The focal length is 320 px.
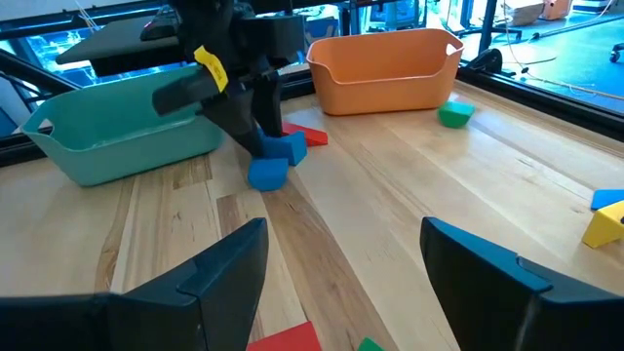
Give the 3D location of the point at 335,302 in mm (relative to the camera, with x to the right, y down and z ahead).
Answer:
(12, 84, 210)

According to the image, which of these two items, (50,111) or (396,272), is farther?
(50,111)

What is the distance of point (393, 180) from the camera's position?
313mm

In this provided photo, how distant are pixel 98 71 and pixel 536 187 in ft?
2.97

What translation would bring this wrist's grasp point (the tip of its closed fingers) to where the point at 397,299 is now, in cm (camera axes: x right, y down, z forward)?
(4.1, 6.3, 9.9)

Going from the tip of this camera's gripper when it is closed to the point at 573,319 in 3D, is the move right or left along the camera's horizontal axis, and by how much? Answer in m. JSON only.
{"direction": "right", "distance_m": 0.030}

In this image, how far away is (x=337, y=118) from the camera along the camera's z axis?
445mm

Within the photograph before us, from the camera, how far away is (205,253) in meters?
0.08

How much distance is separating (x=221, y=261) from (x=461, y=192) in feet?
0.86

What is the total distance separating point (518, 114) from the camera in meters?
0.40

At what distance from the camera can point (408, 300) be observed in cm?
20.6

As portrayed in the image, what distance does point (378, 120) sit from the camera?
428 mm

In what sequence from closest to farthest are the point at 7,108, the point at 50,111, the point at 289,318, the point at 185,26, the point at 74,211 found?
the point at 289,318 < the point at 185,26 < the point at 74,211 < the point at 50,111 < the point at 7,108

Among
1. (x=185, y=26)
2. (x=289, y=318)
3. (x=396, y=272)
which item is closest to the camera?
(x=289, y=318)

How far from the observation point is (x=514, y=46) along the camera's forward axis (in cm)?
325.4

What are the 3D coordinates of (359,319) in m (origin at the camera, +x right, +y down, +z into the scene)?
(0.026, 0.090, 0.199)

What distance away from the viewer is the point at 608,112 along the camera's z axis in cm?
33.8

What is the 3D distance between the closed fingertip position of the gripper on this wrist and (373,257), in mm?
139

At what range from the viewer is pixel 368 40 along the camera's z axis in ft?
1.69

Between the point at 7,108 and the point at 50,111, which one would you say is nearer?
the point at 50,111

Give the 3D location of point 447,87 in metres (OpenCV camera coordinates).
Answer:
(0.171, -0.118, 0.421)

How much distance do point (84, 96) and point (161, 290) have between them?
459mm

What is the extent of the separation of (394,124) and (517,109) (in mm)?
160

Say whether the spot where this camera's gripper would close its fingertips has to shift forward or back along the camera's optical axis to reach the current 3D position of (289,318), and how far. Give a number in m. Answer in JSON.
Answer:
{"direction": "forward", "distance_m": 0.096}

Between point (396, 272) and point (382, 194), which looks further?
point (382, 194)

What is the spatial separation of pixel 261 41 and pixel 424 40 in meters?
0.34

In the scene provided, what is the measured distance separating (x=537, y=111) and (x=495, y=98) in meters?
0.06
